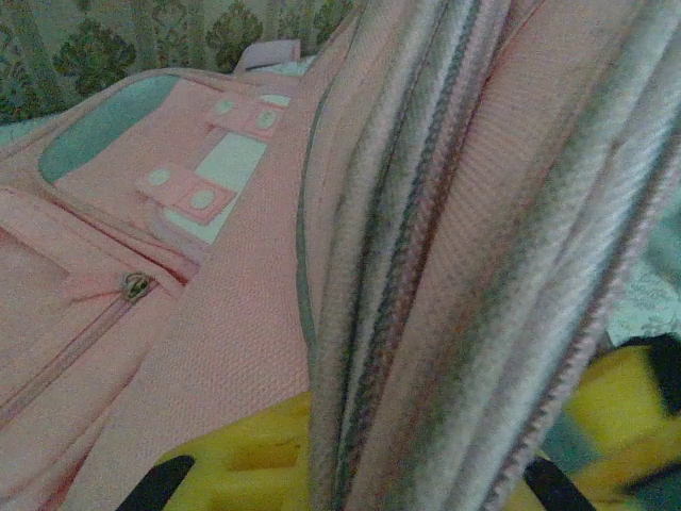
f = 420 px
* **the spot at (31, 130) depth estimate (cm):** 33.4
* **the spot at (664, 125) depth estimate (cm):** 4.5
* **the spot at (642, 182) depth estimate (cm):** 4.5
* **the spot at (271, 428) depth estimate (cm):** 7.2
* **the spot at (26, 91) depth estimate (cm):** 34.8
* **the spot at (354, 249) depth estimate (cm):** 6.2
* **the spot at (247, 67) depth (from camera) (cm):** 46.6
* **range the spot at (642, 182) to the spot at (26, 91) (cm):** 44.7
